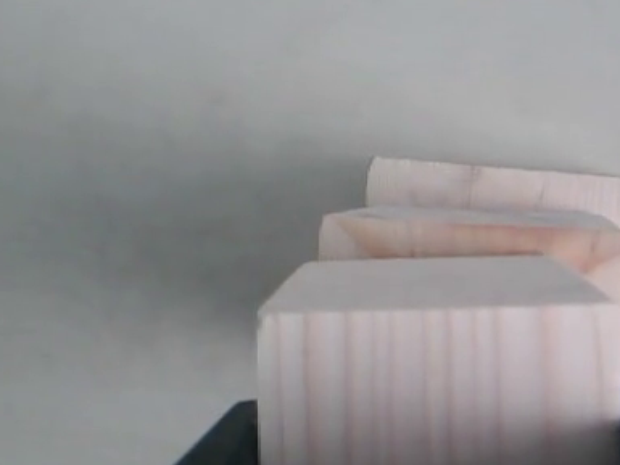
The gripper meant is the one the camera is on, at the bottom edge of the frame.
measured fingertip distance to the largest cube seen at (440, 398)	2.1 centimeters
